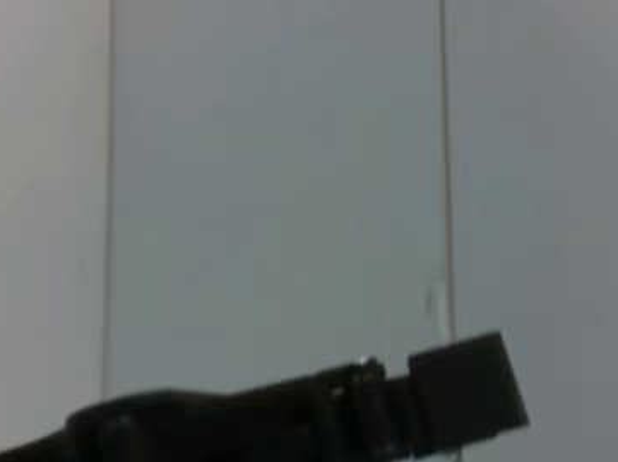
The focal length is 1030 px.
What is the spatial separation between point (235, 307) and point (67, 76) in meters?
0.28

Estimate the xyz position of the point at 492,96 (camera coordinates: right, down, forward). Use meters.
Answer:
(0.100, -0.073, 0.579)

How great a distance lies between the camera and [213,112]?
77.8cm

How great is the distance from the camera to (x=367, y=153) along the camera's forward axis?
0.65 meters

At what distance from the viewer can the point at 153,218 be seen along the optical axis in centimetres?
82.5

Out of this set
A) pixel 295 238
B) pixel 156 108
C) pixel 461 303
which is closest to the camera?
pixel 461 303

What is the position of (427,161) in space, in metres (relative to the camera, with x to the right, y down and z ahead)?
(0.069, -0.040, 0.609)

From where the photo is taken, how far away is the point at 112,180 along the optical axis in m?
0.88

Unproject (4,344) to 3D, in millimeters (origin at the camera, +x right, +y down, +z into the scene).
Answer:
(-241, 90, 815)

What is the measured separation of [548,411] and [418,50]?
22.9 centimetres

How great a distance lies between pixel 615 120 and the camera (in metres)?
0.52

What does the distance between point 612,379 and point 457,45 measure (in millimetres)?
213

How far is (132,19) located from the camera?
2.870 ft

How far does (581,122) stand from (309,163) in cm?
20.8

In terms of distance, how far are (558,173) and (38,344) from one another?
1.543ft

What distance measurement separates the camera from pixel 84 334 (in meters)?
0.86

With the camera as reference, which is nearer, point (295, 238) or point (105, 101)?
point (295, 238)

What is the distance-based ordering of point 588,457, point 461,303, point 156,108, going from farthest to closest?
point 156,108
point 461,303
point 588,457

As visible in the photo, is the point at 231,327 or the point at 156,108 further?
the point at 156,108

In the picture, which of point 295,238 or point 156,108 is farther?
point 156,108

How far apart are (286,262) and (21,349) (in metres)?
0.26

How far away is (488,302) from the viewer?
0.56 meters

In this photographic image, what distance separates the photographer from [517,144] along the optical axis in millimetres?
562
